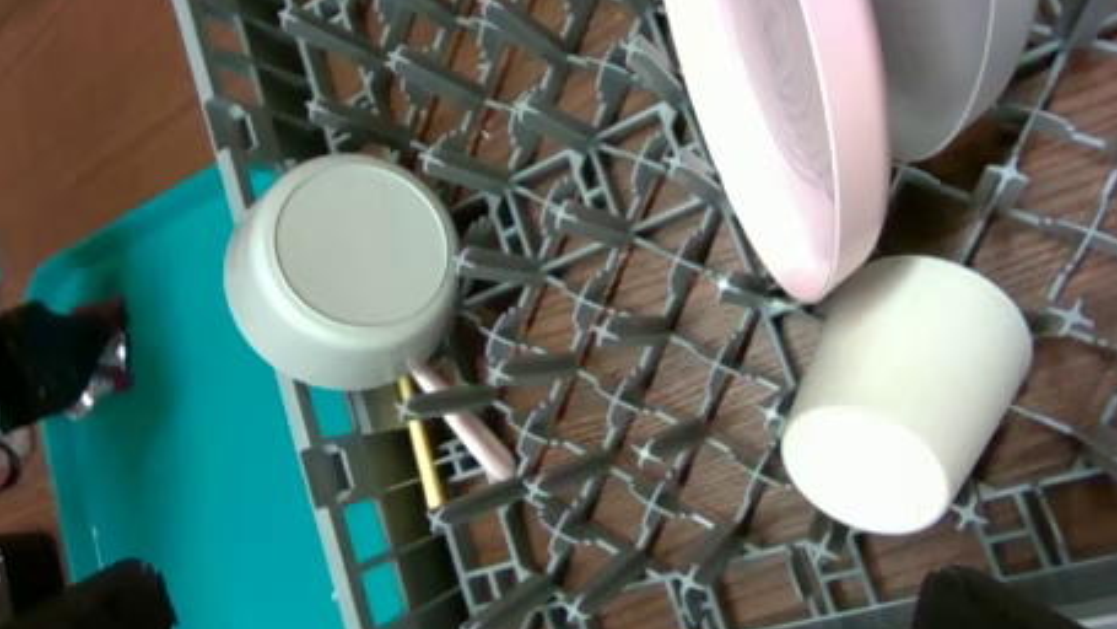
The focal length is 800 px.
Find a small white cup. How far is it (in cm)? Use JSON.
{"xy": [916, 374], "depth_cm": 26.5}
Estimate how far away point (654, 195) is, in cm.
41.0
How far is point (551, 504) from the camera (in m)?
0.419
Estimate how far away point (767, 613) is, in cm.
37.9
